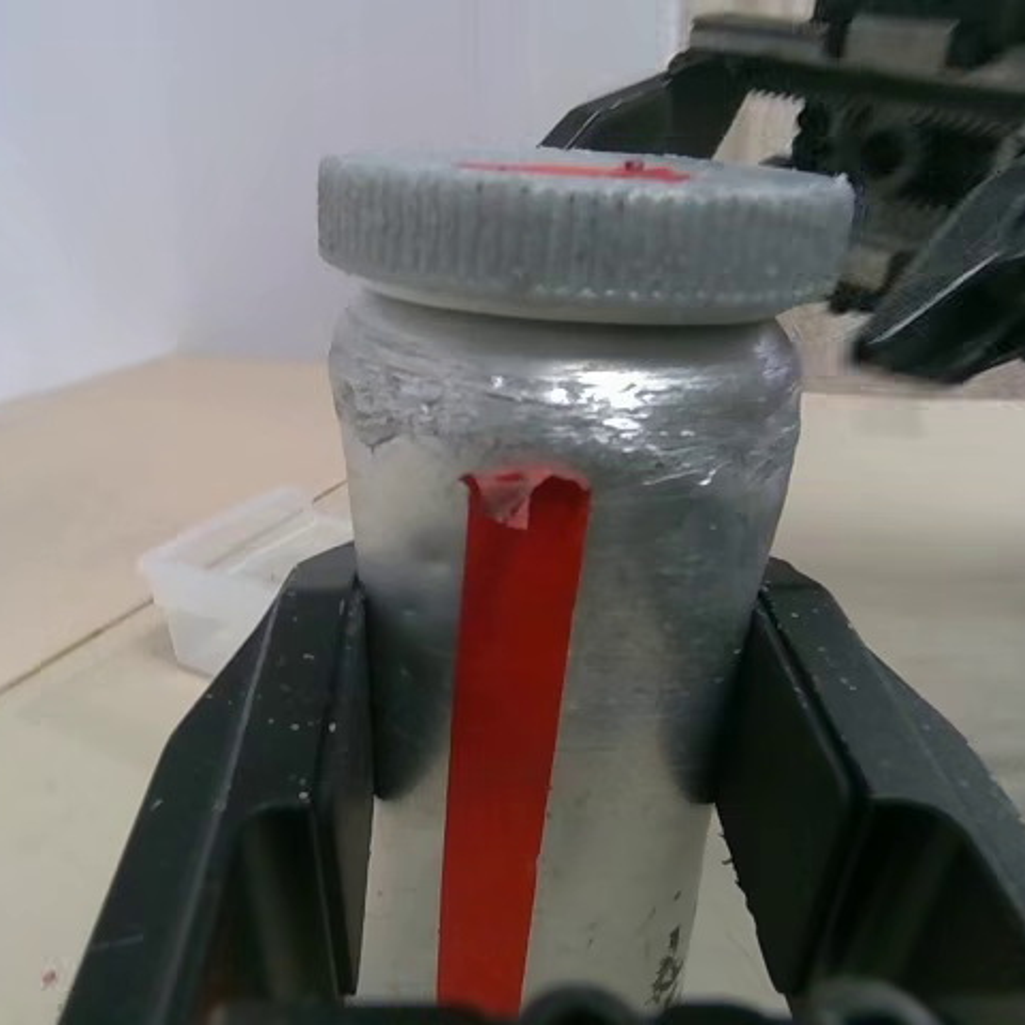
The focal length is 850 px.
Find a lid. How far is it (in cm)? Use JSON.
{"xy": [586, 225], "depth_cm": 5.9}
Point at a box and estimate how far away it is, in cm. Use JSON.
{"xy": [231, 577], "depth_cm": 28.4}
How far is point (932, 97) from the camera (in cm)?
13.2
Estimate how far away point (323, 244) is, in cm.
7.0
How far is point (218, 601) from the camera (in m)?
0.289
